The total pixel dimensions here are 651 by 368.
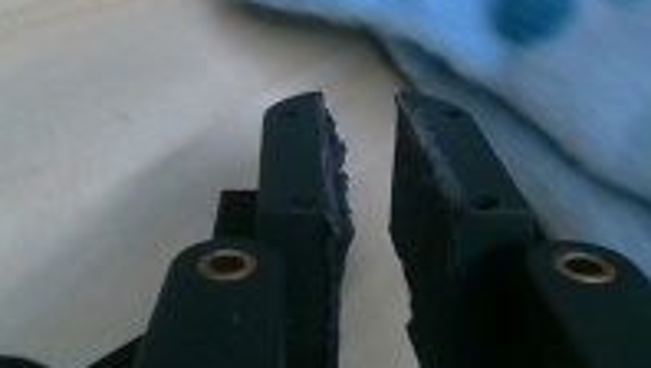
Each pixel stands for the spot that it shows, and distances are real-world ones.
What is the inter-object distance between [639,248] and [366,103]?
0.05 metres

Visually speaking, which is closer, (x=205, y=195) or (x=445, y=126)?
(x=445, y=126)

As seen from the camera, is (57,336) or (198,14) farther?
(198,14)

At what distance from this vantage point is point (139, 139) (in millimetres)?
121

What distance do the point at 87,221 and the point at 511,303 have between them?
0.227 ft

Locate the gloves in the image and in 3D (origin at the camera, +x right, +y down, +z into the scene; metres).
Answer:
(593, 27), at (0.046, -0.027, 0.121)

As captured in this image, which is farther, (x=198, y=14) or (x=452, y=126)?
(x=198, y=14)

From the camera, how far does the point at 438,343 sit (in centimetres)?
7.9

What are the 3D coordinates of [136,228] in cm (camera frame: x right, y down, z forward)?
(-3.1, 0.7, 11.6)

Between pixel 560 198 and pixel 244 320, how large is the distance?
0.240 feet

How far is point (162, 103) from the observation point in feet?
0.41

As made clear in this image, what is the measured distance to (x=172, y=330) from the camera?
0.06 metres

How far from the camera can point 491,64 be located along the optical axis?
12.3 cm

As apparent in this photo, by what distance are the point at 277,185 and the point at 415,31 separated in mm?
57

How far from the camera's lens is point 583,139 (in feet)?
0.39

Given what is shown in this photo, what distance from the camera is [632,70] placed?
0.391ft

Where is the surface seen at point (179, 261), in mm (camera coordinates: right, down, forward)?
(-15, 8, 72)

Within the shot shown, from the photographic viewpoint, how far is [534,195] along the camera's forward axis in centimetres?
12.2
